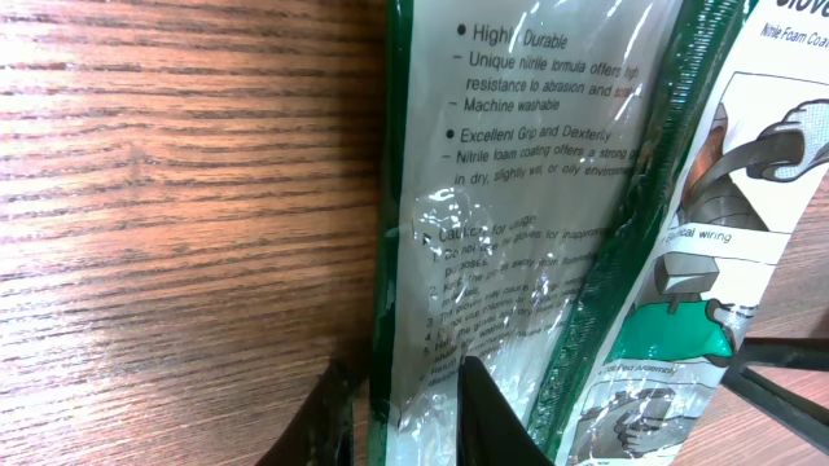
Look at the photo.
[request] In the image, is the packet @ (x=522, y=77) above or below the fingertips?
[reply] above
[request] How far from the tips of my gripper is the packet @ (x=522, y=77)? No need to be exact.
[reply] around 3 in
